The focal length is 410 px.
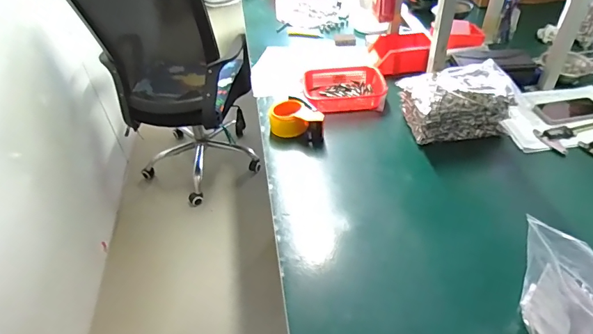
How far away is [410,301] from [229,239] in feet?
4.05

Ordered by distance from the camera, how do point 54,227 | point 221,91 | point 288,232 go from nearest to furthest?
1. point 288,232
2. point 54,227
3. point 221,91

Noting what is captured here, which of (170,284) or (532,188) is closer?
(532,188)

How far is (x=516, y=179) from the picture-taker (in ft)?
2.90

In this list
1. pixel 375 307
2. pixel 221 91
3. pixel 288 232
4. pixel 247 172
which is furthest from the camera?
pixel 247 172

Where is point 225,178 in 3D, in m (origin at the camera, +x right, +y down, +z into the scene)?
(-0.365, 0.059, 2.100)

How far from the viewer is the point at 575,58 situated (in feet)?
3.68

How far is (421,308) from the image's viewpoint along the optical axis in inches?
26.19

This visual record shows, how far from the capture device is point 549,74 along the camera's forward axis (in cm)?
108.6

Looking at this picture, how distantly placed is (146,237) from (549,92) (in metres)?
1.72

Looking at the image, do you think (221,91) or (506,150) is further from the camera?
(221,91)

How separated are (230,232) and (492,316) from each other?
1.32 m

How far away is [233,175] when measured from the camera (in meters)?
2.10

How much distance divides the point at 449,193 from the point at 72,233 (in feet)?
3.89

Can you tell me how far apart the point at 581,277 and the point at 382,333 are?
28.7 cm

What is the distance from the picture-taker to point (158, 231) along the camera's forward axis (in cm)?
196.2

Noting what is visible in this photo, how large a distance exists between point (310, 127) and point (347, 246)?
358 millimetres

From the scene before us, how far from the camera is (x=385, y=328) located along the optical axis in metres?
0.64

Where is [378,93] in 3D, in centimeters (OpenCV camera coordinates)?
(22.3, -19.8, 109.7)

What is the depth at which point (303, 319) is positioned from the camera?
0.66 meters

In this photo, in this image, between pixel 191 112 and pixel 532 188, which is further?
pixel 191 112

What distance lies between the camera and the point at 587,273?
18.96 inches

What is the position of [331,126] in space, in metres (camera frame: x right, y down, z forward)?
(0.091, -0.106, 1.058)
